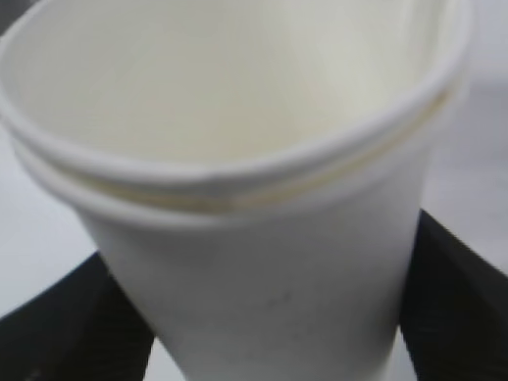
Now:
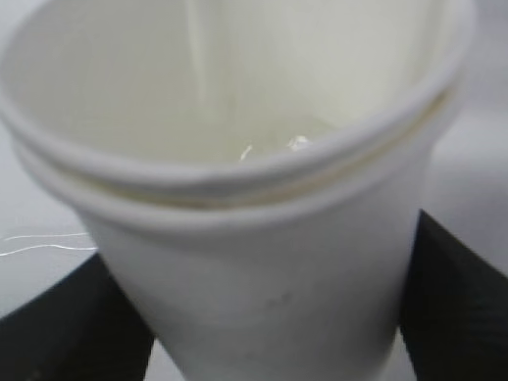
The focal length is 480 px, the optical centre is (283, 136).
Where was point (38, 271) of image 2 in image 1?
out of view
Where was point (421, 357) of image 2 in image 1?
on the gripper
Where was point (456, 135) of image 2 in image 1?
hidden
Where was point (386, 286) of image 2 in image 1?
on the gripper
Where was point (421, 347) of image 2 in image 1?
on the gripper
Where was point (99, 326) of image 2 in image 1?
on the gripper
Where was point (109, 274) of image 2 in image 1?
on the gripper
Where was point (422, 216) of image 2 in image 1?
on the gripper
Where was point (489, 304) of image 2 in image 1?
on the gripper
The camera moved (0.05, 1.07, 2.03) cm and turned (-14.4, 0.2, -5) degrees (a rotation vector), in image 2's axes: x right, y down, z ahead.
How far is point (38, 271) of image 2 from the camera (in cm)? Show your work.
Same point in image 1: out of view, so can't triangulate
Estimated depth ≈ 18.0 cm
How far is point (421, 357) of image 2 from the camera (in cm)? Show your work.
Same point in image 1: it moves with the camera, so can't triangulate
Estimated depth ≈ 10.1 cm
